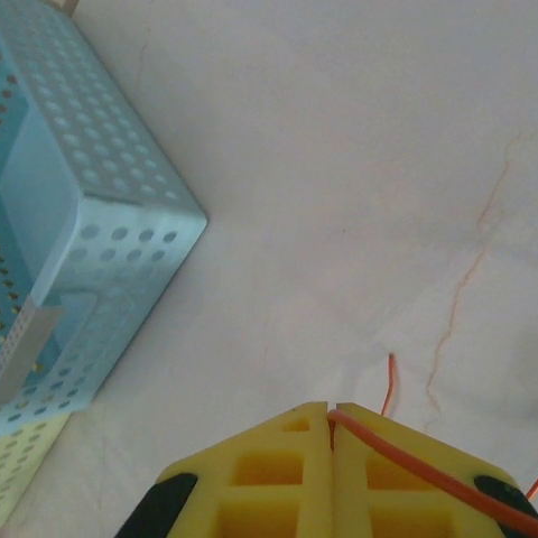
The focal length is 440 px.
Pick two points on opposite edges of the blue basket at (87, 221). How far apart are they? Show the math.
Actual size: about 26.8 cm
Edges: (89, 46), (89, 401)
Size in the image = 401 - 46 = 355 px
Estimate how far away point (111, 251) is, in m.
0.223
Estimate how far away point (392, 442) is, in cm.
7.4
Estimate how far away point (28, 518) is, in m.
0.389
